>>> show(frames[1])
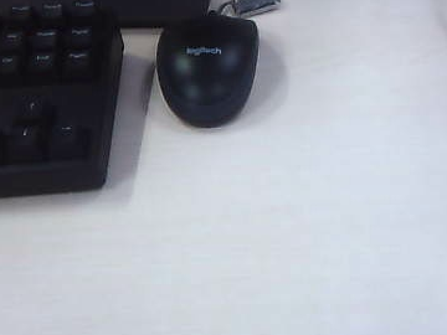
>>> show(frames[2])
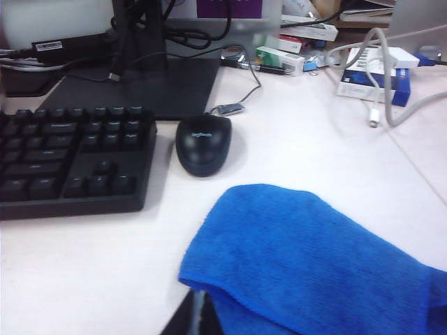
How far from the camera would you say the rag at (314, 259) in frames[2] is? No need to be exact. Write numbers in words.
Twenty-two centimetres.
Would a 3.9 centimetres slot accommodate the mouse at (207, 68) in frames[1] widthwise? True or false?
False.
